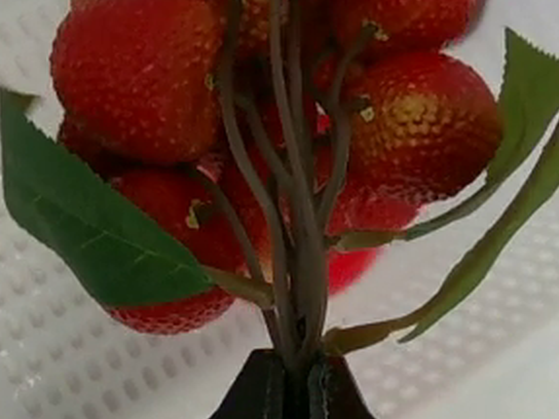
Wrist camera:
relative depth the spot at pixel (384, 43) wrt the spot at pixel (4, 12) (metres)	-0.18
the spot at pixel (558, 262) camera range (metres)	0.31
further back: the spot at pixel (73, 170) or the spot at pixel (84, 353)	spot at pixel (84, 353)
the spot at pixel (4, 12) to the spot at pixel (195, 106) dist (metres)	0.22
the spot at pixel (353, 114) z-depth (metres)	0.15
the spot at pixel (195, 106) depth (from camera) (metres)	0.15
